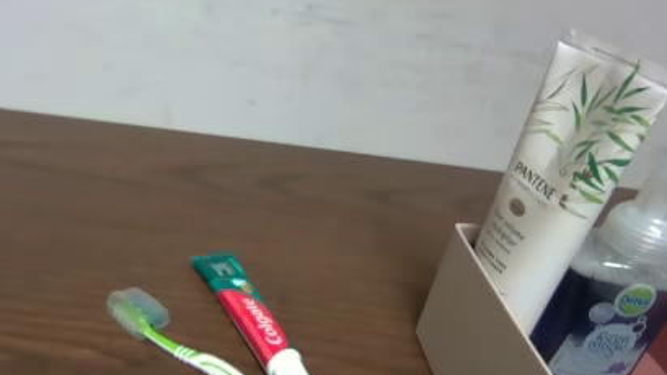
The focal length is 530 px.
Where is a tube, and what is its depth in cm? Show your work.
Pixel: (607, 90)
Edge pixels: (491, 277), (625, 50)
Span in the image = sqrt((625 - 491)^2 + (277 - 50)^2) = 264 px
Real span: about 12.6 cm
Distance from the camera = focal length * real span / span in the image = 530 * 12.6 / 264 = 25.3 cm
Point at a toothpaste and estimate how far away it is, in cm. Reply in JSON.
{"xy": [219, 268], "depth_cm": 37.6}
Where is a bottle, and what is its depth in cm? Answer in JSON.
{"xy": [628, 279], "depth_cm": 29.8}
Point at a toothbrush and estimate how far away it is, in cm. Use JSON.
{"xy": [139, 312], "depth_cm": 32.6}
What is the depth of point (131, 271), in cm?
37.8
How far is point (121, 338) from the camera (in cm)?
32.3
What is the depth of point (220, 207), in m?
0.471
